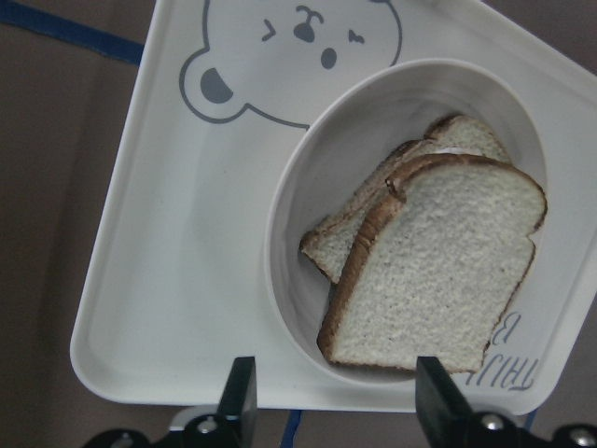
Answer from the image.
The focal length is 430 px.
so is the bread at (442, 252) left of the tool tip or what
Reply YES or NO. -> NO
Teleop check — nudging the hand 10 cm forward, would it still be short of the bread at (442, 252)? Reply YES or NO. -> NO
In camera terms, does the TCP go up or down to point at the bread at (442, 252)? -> To point straight at the bread at (442, 252), the robot's hand shifts in its camera picture up.
